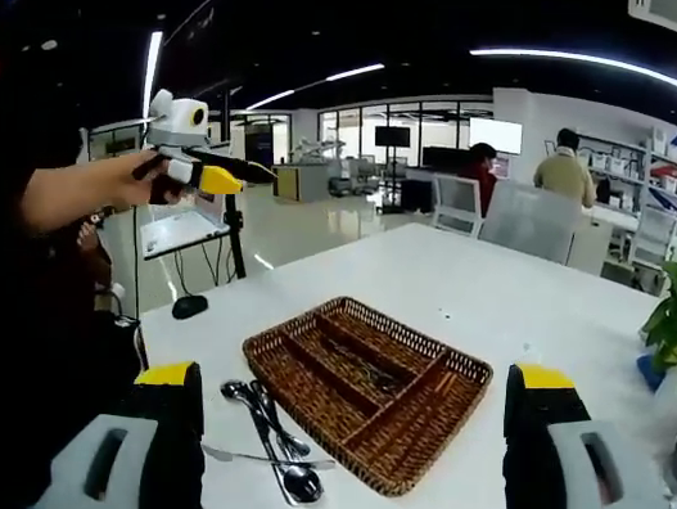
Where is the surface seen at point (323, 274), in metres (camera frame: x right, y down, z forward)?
(-0.046, 0.059, 0.804)

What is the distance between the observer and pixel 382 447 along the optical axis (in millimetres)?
294

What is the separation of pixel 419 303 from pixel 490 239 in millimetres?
775

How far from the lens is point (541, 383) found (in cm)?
6.9

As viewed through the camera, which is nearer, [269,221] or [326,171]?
[269,221]

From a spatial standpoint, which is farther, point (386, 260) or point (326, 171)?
point (326, 171)

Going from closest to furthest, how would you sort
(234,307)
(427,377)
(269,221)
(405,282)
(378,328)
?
(427,377) → (378,328) → (234,307) → (405,282) → (269,221)

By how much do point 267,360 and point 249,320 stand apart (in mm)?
152

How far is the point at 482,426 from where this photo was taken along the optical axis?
1.026 ft

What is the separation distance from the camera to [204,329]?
545mm

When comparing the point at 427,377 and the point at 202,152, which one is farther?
the point at 427,377

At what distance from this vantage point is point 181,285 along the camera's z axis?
7.528 feet

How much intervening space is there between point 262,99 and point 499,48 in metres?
4.841

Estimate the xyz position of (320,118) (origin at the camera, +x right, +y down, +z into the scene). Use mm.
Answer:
(-452, -3233, 5892)

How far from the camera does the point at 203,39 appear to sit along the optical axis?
8.203 feet

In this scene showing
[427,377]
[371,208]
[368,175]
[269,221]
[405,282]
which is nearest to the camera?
[427,377]

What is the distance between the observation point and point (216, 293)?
69.6cm

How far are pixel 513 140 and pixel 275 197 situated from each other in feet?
16.468

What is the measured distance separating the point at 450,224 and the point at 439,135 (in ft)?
12.725

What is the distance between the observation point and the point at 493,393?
1.215 ft

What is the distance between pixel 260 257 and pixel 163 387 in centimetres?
303.7

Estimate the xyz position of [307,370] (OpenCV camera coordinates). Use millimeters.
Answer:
(-55, 203, 440)

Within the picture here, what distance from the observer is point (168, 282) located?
7.639 feet
